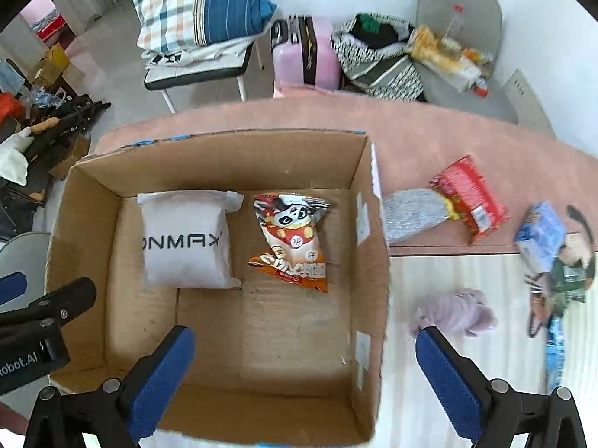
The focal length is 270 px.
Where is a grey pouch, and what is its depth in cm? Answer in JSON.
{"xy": [415, 215], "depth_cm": 27.6}
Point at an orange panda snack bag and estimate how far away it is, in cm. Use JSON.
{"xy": [293, 243], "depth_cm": 25.5}
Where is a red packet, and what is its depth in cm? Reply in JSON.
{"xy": [471, 200], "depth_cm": 28.3}
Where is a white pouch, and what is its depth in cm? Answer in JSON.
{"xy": [185, 241], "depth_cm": 24.5}
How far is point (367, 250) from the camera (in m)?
0.230
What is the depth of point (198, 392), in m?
0.249
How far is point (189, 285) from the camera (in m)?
0.260
